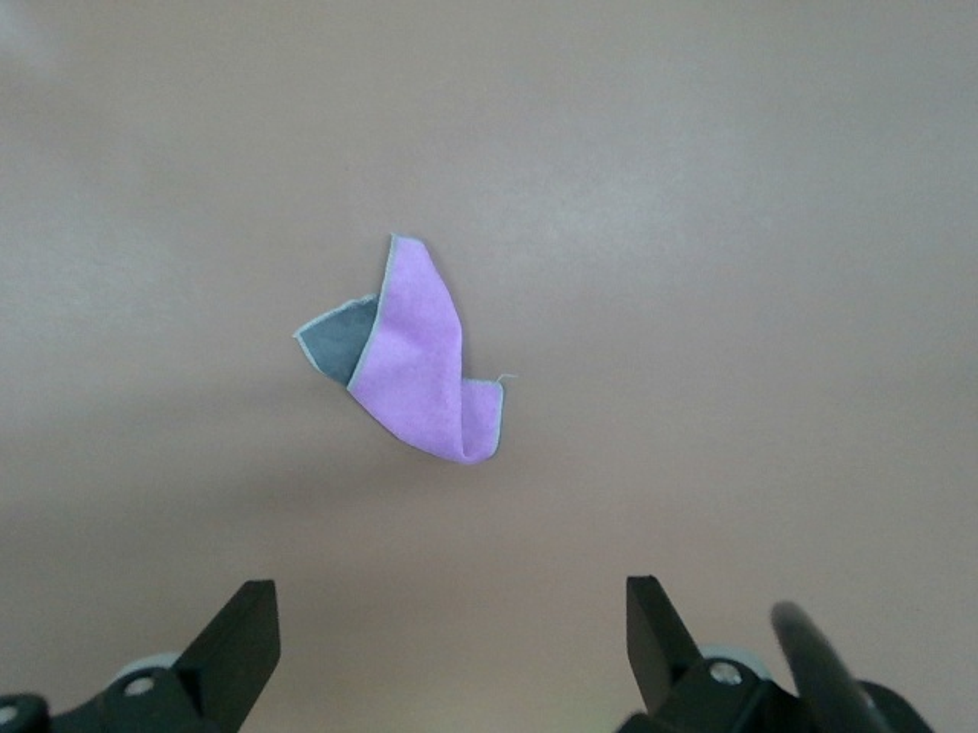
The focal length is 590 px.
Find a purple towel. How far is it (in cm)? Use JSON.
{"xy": [391, 347], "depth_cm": 59.7}
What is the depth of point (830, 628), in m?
0.644
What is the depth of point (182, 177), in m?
0.578
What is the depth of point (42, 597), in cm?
64.0
